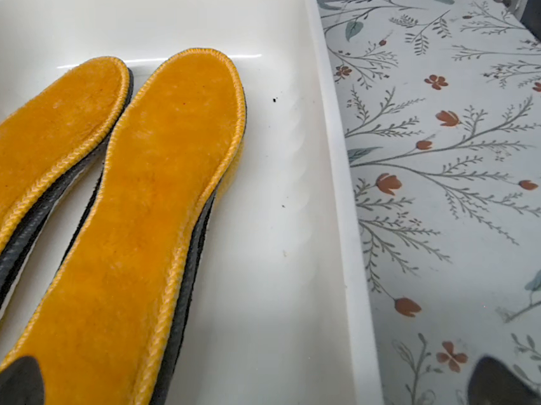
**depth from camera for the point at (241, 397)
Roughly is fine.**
~20 cm

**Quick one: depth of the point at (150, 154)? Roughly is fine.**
~23 cm

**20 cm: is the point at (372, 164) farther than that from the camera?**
Yes

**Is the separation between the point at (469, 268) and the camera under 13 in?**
Yes

